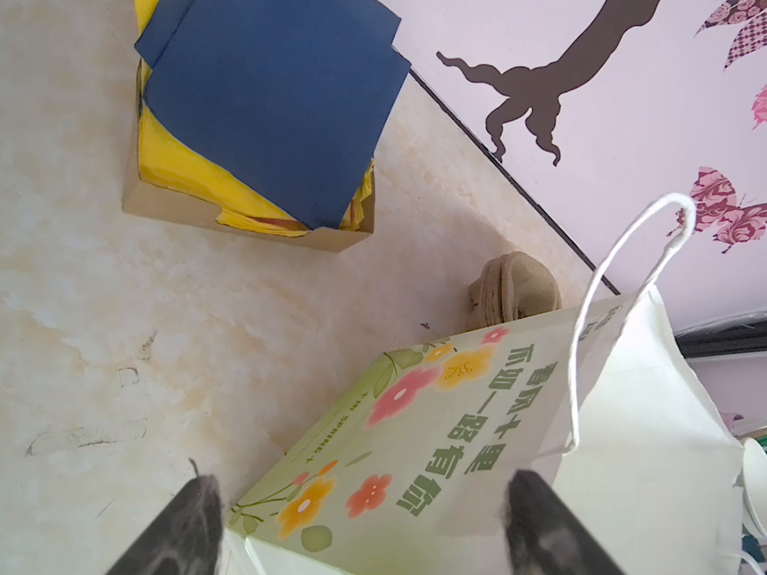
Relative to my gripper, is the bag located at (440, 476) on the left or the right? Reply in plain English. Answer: Aligning the TCP with the bag located at (440, 476) requires a shift to the right.
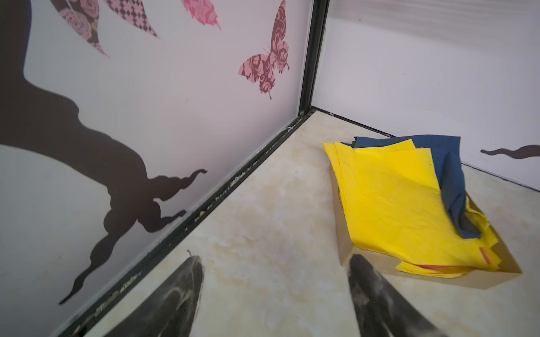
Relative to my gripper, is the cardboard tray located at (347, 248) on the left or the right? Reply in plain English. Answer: Aligning the TCP with the cardboard tray located at (347, 248) requires a shift to the right.
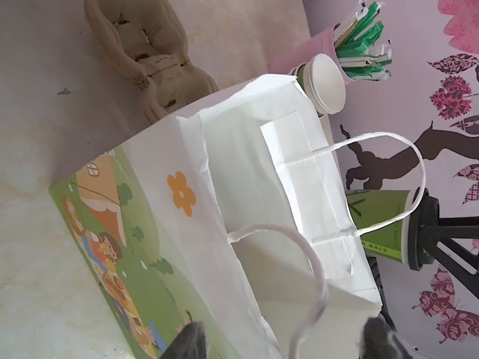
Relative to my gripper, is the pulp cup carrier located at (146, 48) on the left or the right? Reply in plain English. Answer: Aligning the TCP with the pulp cup carrier located at (146, 48) requires a shift to the left.
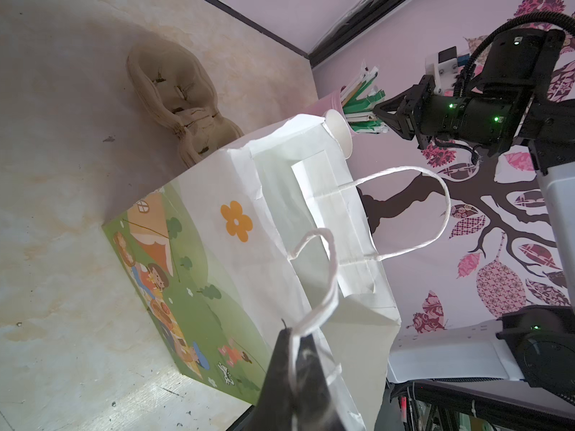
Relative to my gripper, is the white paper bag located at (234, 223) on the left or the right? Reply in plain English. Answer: Aligning the TCP with the white paper bag located at (234, 223) requires a shift to the left.
